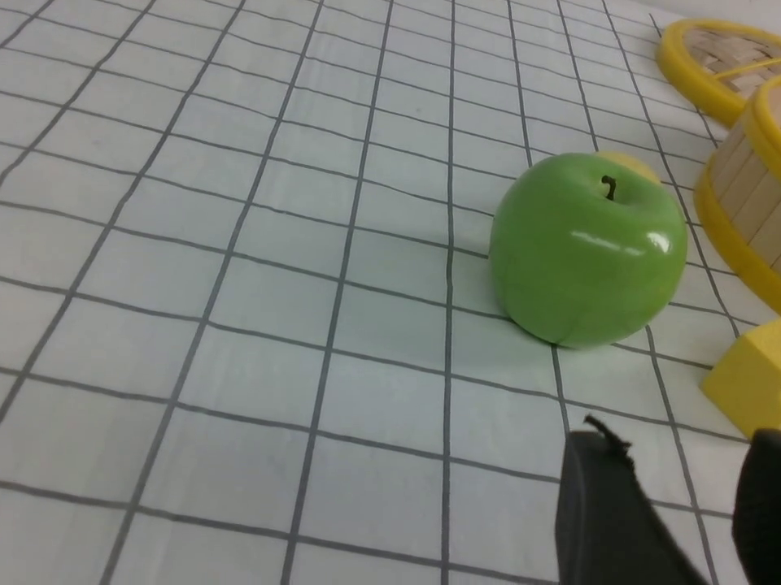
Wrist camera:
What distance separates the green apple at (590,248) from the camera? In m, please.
0.285
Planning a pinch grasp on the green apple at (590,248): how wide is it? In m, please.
0.080
